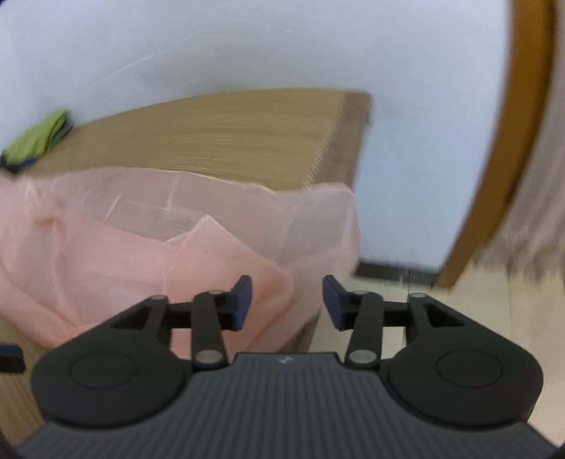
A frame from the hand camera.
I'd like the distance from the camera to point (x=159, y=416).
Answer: That's 4 centimeters.
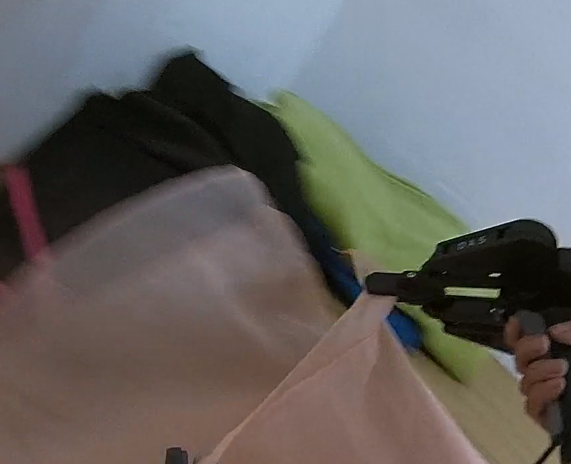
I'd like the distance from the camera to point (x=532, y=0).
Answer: That's 62 centimeters.
